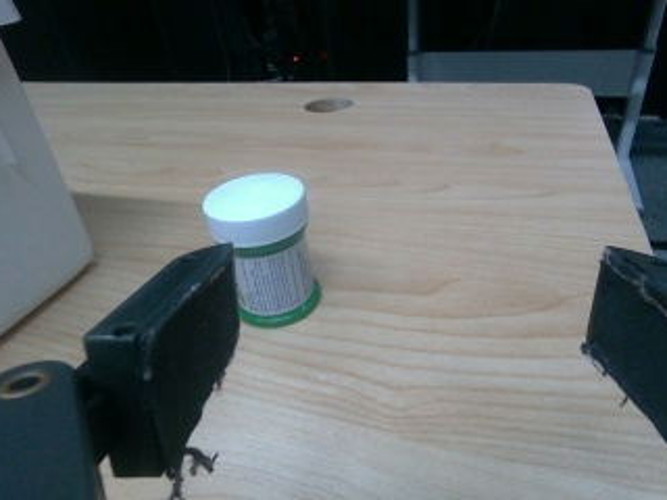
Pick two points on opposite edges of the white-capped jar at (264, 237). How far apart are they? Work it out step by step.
True size ≈ 6.5 cm
Endpoints: (247, 175), (288, 324)
Apparent size = √((288 − 247)² + (324 − 175)²) = 155 px
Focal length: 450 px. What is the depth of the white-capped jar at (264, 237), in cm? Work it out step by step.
Depth = focal length × true size / apparent size = 450 × 6.5 / 155 = 18.9 cm
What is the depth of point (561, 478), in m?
0.13
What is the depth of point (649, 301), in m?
0.08
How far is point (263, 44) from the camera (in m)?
1.97
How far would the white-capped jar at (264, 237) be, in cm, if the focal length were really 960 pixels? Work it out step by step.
Depth = focal length × true size / apparent size = 960 × 6.5 / 155 = 40.3 cm
